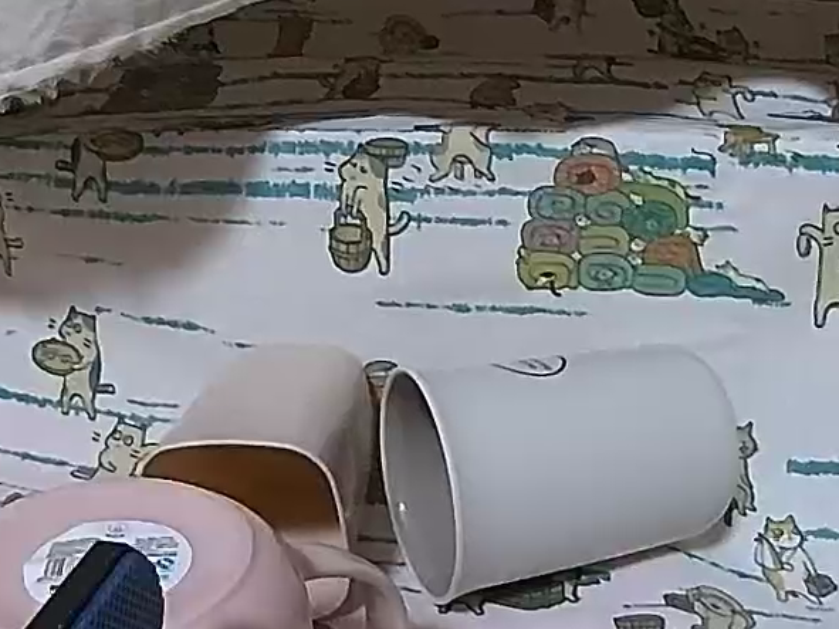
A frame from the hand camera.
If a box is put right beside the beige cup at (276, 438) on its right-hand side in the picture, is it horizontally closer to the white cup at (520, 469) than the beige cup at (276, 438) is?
yes
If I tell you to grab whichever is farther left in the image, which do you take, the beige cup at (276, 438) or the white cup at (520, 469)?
the beige cup
